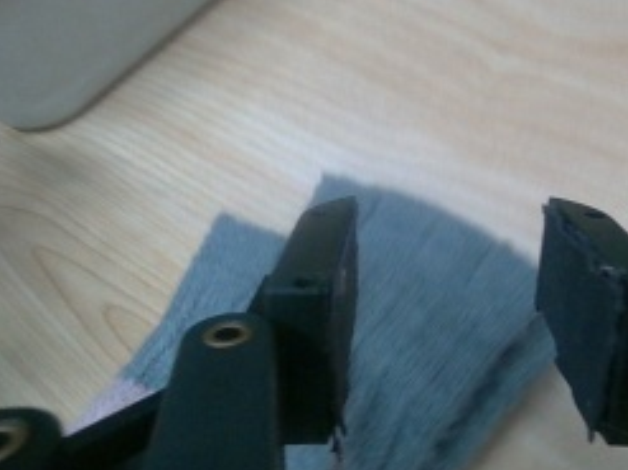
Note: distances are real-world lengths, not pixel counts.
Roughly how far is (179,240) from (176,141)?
55mm

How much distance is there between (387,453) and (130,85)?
0.22 meters

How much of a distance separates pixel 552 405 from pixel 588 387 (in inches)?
3.92

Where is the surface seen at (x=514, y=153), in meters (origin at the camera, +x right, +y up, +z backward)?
(0.082, 0.033, -0.216)

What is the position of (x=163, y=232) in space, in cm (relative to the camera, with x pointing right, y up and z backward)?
(-6.0, 0.1, -23.7)

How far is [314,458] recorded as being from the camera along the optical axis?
6.65 inches

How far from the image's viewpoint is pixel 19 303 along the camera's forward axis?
9.27 inches

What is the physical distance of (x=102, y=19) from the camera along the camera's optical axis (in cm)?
26.8

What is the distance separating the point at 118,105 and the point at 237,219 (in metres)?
0.10

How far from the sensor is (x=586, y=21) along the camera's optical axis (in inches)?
9.68

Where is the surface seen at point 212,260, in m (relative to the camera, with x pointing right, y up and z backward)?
(-0.038, -0.010, -0.220)

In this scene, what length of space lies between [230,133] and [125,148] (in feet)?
0.16

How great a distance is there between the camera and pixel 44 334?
0.737ft

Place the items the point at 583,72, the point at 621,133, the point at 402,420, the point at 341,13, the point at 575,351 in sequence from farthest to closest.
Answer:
the point at 341,13, the point at 583,72, the point at 621,133, the point at 402,420, the point at 575,351

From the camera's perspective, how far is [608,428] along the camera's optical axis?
0.238 feet

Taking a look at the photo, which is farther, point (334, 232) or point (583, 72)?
point (583, 72)

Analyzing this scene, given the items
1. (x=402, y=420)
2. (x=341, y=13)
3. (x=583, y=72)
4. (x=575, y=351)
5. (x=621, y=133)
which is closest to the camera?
(x=575, y=351)

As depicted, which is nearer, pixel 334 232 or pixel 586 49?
pixel 334 232

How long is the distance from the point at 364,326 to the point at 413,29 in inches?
6.35

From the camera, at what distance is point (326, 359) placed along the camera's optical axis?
0.243 ft

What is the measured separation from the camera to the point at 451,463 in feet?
0.52

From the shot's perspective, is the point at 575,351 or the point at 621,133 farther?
the point at 621,133

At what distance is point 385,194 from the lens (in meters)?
0.22
